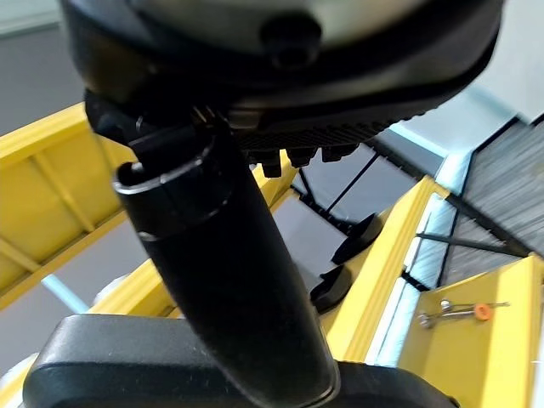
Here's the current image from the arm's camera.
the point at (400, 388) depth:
0.127m
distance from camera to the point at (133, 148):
0.056m
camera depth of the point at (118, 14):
0.042m
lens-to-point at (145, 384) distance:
0.103m
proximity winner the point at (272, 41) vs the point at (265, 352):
the point at (272, 41)
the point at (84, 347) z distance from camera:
0.110m
